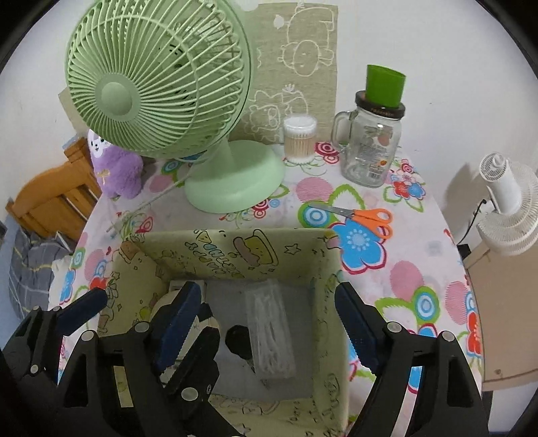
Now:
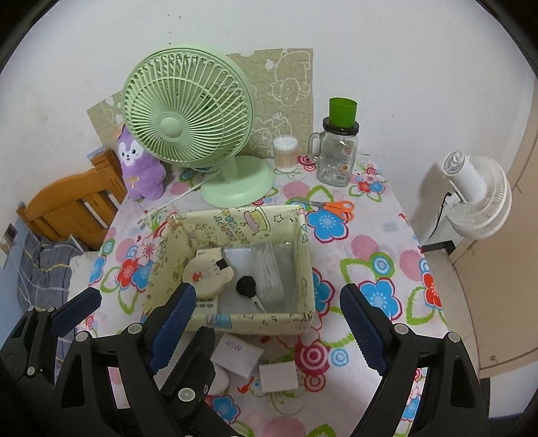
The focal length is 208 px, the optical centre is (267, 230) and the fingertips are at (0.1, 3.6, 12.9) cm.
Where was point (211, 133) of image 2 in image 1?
[178, 108]
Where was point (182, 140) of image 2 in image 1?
[133, 118]
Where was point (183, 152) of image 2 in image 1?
[136, 137]
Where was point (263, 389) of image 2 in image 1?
out of view
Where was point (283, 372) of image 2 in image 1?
out of view
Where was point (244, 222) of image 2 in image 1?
[235, 252]
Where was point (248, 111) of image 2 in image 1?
[244, 73]
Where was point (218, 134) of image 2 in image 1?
[189, 109]
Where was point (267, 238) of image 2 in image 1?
[273, 273]
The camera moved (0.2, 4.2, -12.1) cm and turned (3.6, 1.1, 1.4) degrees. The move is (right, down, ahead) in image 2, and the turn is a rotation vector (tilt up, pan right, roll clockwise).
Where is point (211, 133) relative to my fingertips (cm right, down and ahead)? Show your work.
In image 1: (178, 108)
Lens distortion: too large to triangulate
Depth ~ 25.0 cm
Right of the camera ~ -7.5 cm
Down from the camera ~ -12.9 cm
From the fingertips = (right, down, depth) - fingertips = (-7.5, -12.9, 25.0) - (0.1, 3.6, 12.9) = (-7.6, -16.5, 12.1) cm
Would the fingertips close on that exact spot? no
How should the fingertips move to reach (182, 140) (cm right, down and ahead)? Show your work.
In image 1: (133, 118)
Lens distortion: too large to triangulate
Depth ~ 25.6 cm
Right of the camera ~ -12.0 cm
Down from the camera ~ -12.7 cm
From the fingertips = (right, down, depth) - fingertips = (-12.0, -12.7, 25.6) - (0.1, 3.6, 12.9) = (-12.1, -16.3, 12.7) cm
Would the fingertips close on that exact spot? no
